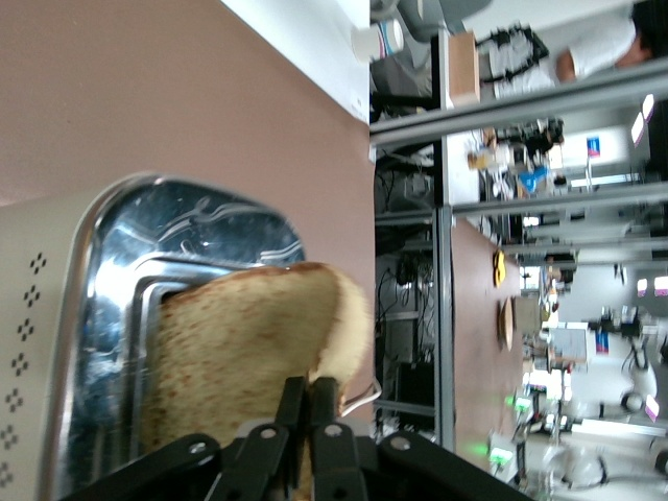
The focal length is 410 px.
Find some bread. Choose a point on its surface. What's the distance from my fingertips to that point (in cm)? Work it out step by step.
Where the fingertips would meet: pixel (310, 399), depth ≈ 16.4 cm
Bread: pixel (256, 328), depth ≈ 17.2 cm
Forward = object depth − fingertip depth = 17.2 − 16.4 = 0.8 cm
Right of the fingertips ≈ -2.3 cm
Down from the fingertips ≈ -2.7 cm
Total distance = √(forward² + right² + down²) = √(0.8² + (-2.3)² + (-2.7)²) = 3.6 cm
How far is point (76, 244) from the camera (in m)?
0.14
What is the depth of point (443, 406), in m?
1.35
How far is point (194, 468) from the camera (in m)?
0.10
